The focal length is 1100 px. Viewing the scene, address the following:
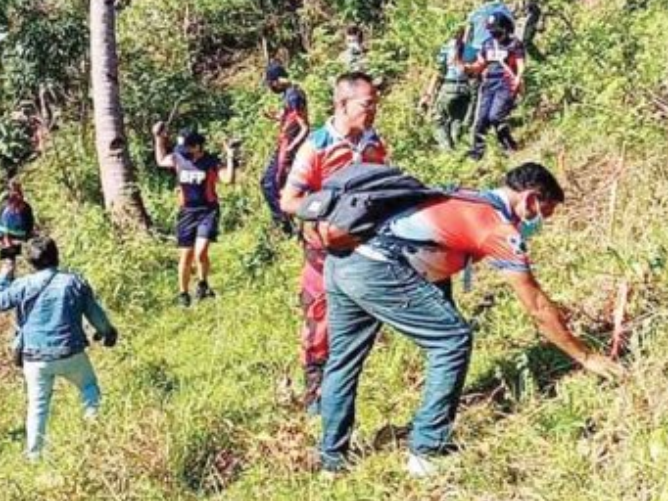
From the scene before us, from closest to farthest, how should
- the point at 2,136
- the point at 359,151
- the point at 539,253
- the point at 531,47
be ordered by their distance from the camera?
the point at 359,151 → the point at 539,253 → the point at 531,47 → the point at 2,136

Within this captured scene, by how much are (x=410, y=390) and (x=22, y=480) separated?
1.86m

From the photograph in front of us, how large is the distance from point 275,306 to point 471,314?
1.97 metres

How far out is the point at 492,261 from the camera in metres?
3.92

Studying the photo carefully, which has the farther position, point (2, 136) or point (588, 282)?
point (2, 136)

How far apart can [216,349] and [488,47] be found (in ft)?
11.7

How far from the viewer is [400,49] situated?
13.0 metres

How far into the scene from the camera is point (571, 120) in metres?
9.00

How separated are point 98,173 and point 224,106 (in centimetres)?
203

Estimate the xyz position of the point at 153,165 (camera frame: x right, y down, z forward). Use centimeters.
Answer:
(-210, -99, 1274)

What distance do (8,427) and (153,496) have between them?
329 cm

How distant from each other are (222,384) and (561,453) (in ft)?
8.85

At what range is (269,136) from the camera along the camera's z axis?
39.4 feet

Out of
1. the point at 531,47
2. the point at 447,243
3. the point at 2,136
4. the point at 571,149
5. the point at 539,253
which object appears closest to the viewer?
the point at 447,243

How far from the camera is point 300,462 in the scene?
15.1 ft

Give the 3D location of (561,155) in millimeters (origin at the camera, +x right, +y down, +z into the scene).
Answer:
(1694, -710, 8326)

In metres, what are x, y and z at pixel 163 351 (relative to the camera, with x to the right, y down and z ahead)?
(-1.22, 0.72, 7.83)

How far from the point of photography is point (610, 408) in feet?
13.4

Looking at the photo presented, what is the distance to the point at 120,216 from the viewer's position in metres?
10.6

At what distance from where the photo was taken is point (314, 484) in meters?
4.31

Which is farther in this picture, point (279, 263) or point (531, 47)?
point (531, 47)

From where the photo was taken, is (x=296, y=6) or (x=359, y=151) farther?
(x=296, y=6)

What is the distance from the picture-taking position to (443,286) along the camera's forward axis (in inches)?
166
